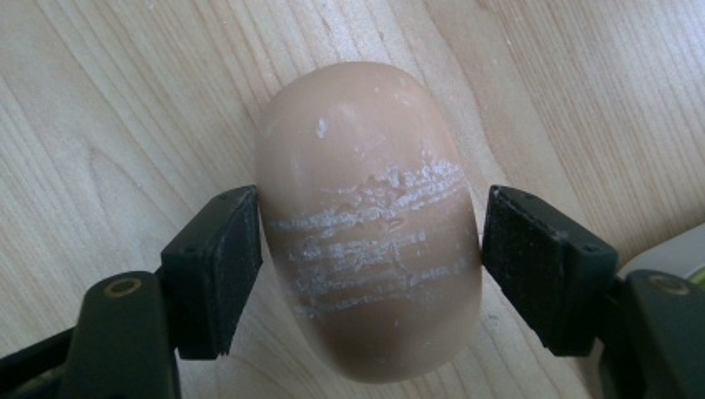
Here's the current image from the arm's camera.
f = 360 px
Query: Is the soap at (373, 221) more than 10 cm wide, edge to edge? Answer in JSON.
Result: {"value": false}
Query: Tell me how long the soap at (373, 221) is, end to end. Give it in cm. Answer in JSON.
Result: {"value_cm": 7.5}
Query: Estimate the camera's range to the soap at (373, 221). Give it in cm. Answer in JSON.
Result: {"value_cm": 7.8}
